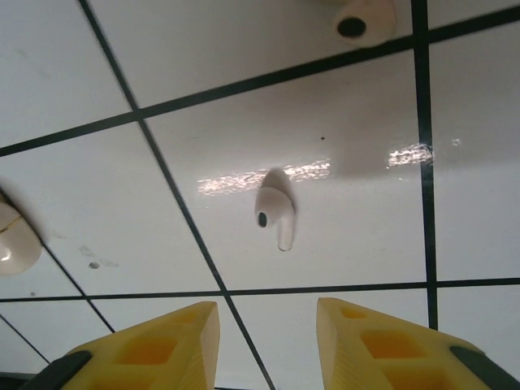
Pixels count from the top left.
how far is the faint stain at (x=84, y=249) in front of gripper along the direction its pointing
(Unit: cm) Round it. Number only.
8
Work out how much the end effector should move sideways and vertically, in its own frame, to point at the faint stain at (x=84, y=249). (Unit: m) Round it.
0.10 left, then 0.03 down
